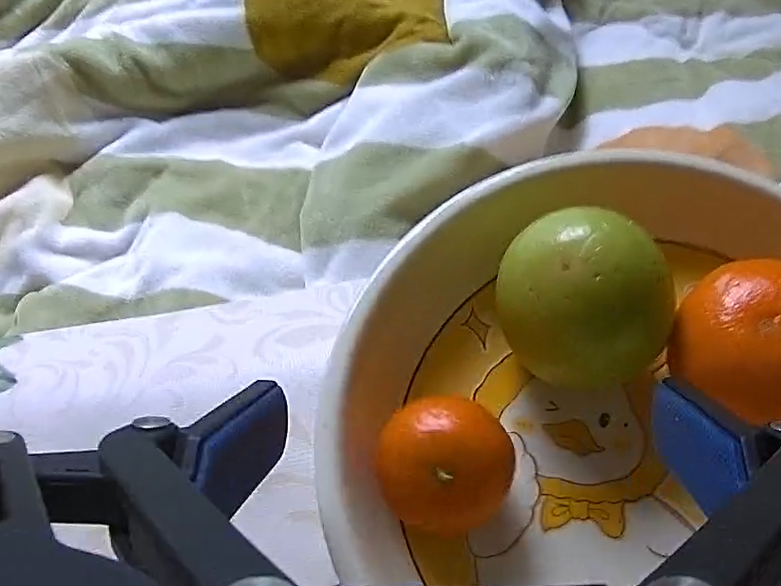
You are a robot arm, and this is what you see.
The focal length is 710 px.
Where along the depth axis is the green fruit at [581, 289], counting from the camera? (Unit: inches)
7.2 inches

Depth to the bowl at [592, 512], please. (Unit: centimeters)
18.9 centimeters

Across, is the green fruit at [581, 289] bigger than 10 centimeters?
No

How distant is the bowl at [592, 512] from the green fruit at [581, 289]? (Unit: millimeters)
66 millimeters

